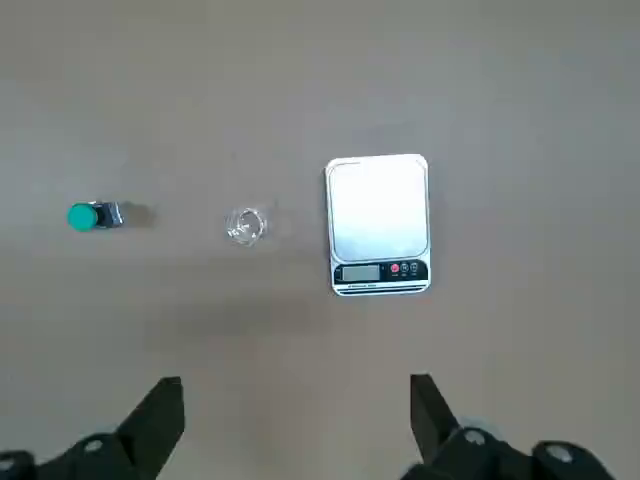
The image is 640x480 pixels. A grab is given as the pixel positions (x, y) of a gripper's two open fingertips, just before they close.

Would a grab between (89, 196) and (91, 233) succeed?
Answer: Yes

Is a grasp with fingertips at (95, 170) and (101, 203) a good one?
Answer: No

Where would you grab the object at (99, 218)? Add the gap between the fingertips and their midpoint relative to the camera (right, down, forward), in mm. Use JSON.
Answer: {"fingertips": [[92, 196], [97, 234]], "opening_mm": 56, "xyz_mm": [-323, -37, 550]}

